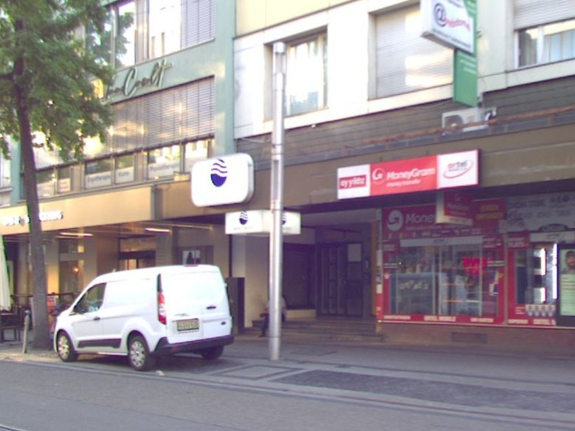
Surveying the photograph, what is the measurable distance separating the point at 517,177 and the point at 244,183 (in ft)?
20.3

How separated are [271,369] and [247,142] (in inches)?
322

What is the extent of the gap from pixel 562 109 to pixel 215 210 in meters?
7.53

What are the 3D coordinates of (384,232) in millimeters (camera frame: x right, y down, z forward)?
(2154, 376, 16258)

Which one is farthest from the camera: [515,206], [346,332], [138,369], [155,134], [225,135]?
[155,134]

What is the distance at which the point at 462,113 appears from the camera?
14.3m

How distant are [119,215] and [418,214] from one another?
7.67m

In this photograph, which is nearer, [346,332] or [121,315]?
[121,315]

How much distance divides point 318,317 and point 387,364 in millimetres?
8404

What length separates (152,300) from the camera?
13132 millimetres

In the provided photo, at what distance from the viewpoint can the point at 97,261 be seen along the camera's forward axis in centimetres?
2405

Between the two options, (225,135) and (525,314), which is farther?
(225,135)

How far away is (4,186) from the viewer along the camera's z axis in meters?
28.3

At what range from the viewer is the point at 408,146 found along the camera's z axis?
13.2 m

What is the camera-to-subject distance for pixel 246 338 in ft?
60.4

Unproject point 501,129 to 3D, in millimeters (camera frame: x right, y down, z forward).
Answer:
(3548, -1372, 12146)

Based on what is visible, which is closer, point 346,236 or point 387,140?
point 387,140

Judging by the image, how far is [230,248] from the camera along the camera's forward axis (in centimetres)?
1966

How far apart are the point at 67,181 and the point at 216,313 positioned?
13.3m

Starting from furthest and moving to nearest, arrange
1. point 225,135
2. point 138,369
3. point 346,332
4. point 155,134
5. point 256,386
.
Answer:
1. point 155,134
2. point 225,135
3. point 346,332
4. point 138,369
5. point 256,386

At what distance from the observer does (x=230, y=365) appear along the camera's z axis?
1362 cm

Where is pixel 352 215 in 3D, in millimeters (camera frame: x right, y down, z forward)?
(1611, 23, 18086)

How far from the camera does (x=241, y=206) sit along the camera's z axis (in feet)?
52.2
